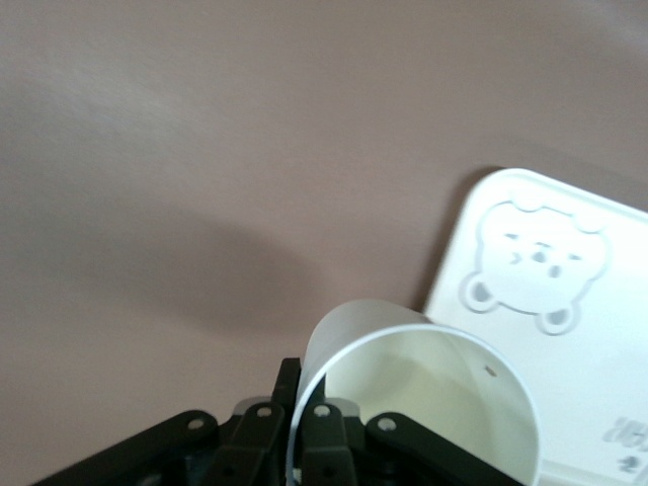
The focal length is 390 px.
**Report the depth value at the spot at (1, 235). (in cm) Roughly is fine. Just the number.**
26

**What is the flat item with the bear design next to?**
A white cup

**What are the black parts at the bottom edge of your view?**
Your gripper's jaws

**Is the spot at (189, 294) or is the cup near (426, 396) the farther one from the camera?**
spot at (189, 294)

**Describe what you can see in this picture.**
A black gripper is at a white cup beside a white, rounded-corner tray or board with a bear design, on a plain brownish-grey surface.

